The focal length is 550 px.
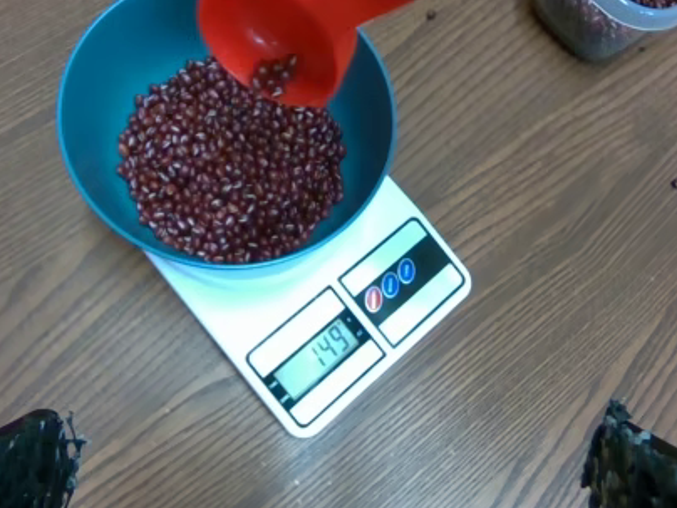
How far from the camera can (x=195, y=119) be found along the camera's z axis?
1.042 feet

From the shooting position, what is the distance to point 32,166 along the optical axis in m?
0.352

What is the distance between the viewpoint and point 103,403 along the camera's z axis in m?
0.319

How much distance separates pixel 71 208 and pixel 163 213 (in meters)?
0.089

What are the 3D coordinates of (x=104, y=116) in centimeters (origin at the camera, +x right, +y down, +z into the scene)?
(-12.8, -7.5, 29.5)

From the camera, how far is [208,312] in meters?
0.319

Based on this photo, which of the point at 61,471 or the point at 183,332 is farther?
the point at 183,332

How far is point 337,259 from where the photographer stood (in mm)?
339

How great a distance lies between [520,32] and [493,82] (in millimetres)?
56

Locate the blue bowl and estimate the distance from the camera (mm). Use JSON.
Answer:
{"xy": [93, 82], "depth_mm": 280}

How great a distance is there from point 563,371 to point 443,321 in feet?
0.290

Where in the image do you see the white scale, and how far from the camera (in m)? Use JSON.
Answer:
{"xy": [359, 332], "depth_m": 0.334}

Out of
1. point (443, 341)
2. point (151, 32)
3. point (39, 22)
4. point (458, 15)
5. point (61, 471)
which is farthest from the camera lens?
point (458, 15)

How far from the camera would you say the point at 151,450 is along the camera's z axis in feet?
1.035

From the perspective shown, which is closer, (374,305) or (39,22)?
(374,305)

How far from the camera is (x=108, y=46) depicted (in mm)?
282

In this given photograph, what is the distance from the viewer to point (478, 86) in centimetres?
41.7

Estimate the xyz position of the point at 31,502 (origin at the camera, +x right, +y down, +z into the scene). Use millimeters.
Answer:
(-48, 39, 84)

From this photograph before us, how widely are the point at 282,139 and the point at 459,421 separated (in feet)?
0.679
